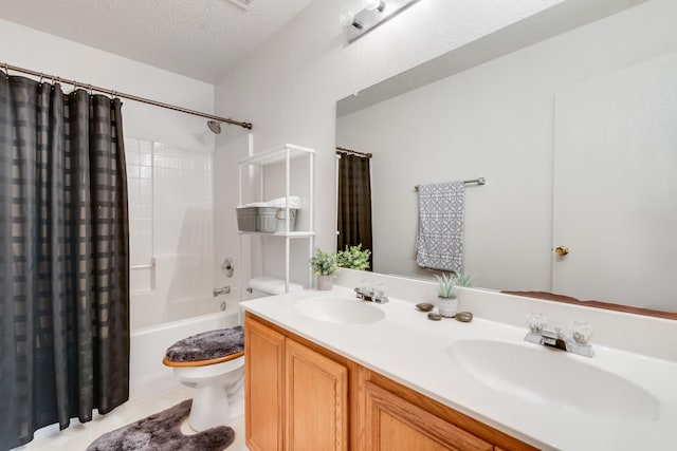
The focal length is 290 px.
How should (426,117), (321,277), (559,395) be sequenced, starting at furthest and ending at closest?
(321,277) → (426,117) → (559,395)

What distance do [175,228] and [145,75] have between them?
127cm

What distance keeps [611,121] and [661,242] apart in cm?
35

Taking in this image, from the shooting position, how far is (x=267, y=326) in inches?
46.1

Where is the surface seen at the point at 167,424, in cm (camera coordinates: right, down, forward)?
(-96, 112, 164)

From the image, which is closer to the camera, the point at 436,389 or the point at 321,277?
the point at 436,389

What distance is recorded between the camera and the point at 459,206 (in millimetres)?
1151

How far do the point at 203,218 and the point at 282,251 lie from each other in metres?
1.17

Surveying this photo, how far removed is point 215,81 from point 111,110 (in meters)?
1.10

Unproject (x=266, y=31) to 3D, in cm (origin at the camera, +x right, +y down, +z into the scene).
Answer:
(-49, -132, 197)

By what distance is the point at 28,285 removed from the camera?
4.91 feet

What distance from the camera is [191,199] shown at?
262 centimetres

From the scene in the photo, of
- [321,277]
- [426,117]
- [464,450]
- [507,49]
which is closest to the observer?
[464,450]

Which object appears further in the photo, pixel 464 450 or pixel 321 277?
pixel 321 277

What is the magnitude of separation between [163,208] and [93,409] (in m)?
1.44

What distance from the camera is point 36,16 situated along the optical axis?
1.80 metres

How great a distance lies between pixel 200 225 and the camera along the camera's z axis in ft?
8.74

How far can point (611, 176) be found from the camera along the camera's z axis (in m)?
0.83

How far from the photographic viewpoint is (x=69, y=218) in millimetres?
1678

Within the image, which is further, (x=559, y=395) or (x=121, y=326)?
(x=121, y=326)

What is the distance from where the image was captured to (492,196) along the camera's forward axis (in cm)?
107

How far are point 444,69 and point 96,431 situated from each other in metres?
2.54

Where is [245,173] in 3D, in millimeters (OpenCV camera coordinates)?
(-729, -408, 2283)
